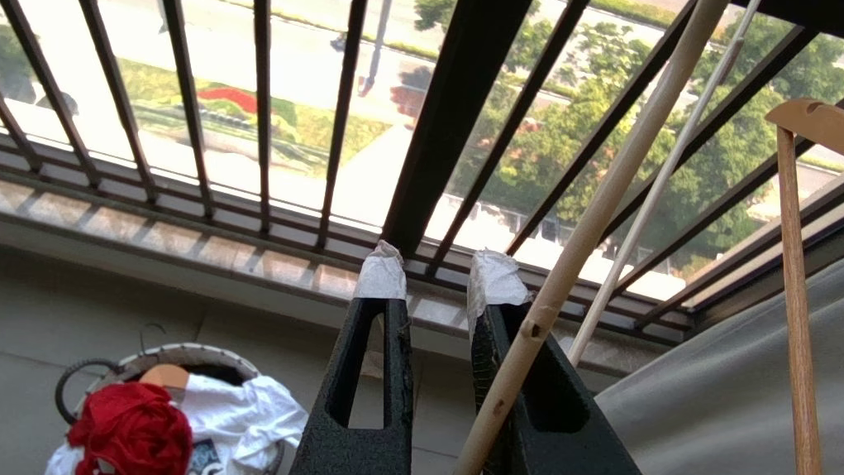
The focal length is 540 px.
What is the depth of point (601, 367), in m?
1.245
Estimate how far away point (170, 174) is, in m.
1.156
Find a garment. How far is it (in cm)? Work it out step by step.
Pixel: (247, 415)
Opposite edges: (210, 440), (281, 384)
Size in the image = √((281 − 210)² + (440 − 384)²) = 90 px
Physical size ≈ 15.8 cm
Distance = focal length × physical size ÷ size in the image = 540 × 15.8 ÷ 90 = 94.8 cm
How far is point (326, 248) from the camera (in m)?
1.200
